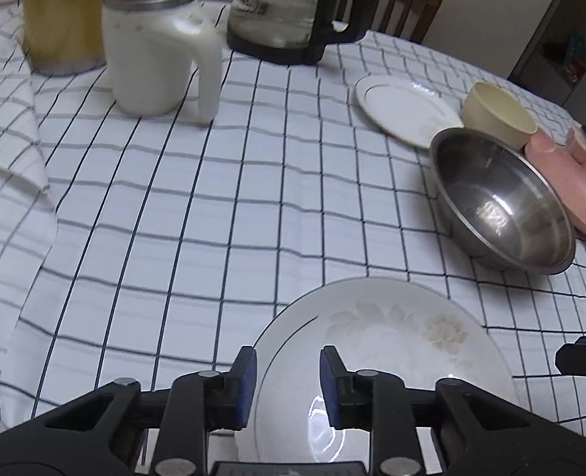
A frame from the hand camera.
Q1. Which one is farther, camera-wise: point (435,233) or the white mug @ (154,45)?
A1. point (435,233)

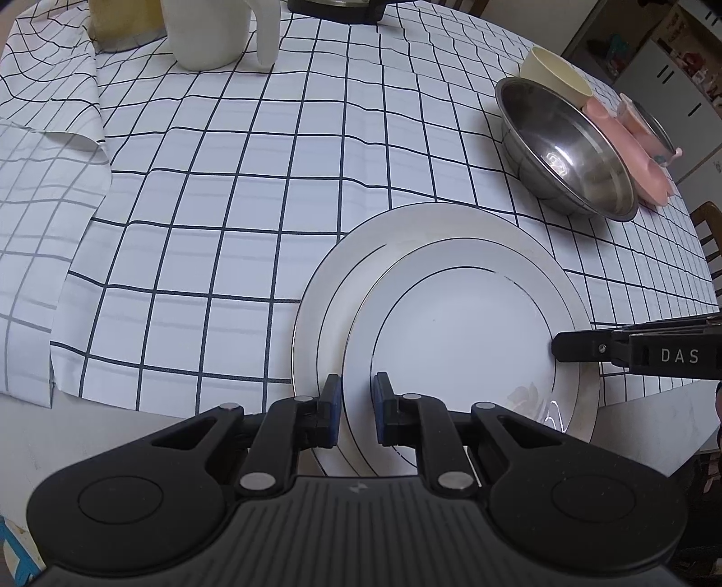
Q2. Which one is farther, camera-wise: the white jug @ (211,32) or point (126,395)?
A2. the white jug @ (211,32)

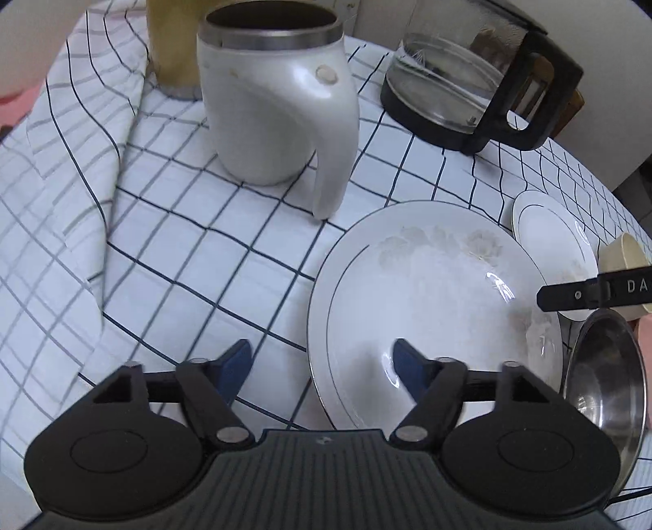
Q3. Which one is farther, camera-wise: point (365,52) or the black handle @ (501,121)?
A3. point (365,52)

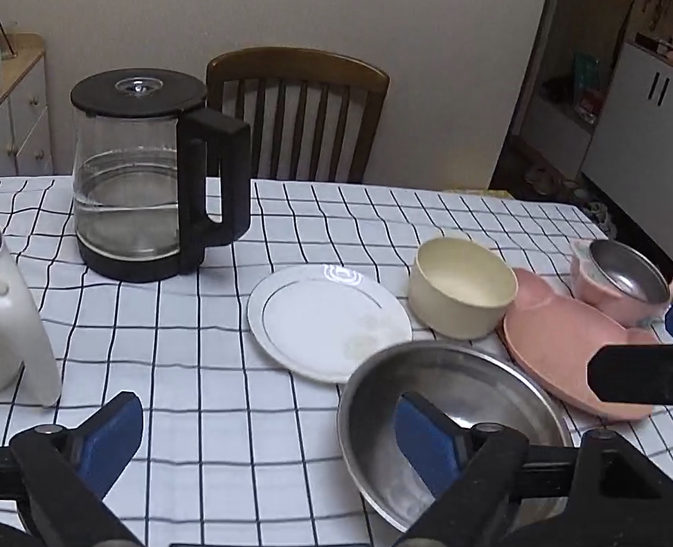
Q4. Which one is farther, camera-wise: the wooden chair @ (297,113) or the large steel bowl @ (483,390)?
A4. the wooden chair

